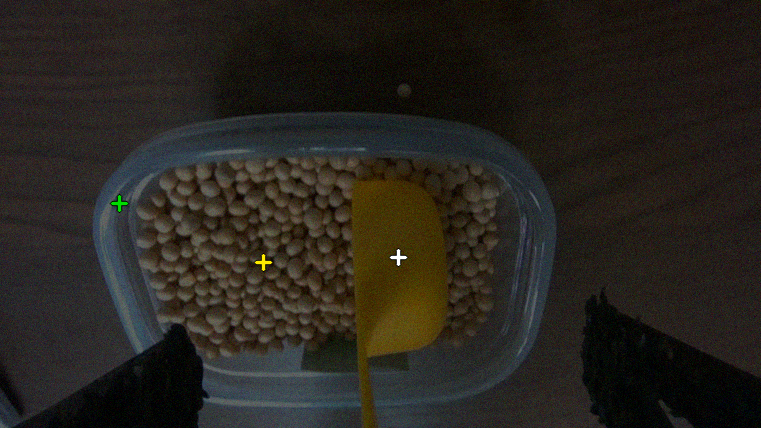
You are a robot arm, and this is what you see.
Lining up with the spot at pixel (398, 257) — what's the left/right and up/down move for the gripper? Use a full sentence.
The sideways and vertical offset from the gripper's axis to the spot at pixel (398, 257) is 7 millimeters to the right and 2 millimeters up.
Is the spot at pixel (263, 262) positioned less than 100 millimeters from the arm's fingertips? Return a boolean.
true
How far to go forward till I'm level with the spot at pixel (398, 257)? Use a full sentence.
Projected onto the approach axis, the distance from the fingertips to the spot at pixel (398, 257) comes to 43 millimeters.
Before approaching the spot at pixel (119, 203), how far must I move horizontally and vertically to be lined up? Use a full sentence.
To point right at the spot at pixel (119, 203), I need to shift 87 millimeters to the left and 20 millimeters up.
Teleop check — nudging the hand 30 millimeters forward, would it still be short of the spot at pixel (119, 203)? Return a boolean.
true
